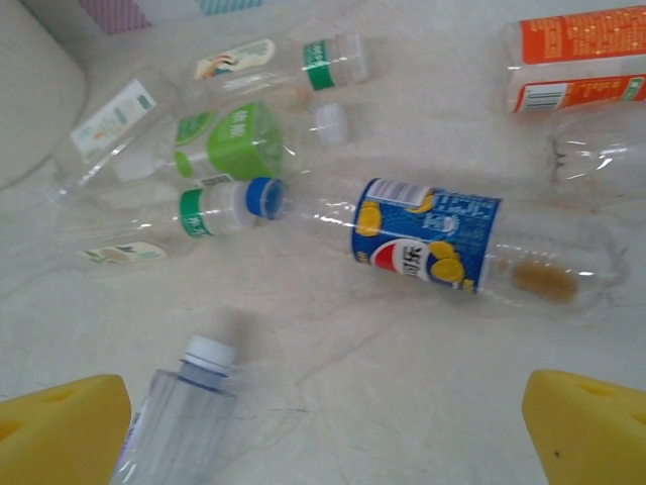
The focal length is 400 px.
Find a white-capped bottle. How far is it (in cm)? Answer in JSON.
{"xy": [279, 71], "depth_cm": 33.3}
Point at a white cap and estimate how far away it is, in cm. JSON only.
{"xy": [330, 118], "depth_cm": 30.2}
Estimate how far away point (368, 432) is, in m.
0.238
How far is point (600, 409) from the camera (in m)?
0.068
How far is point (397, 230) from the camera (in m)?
0.226
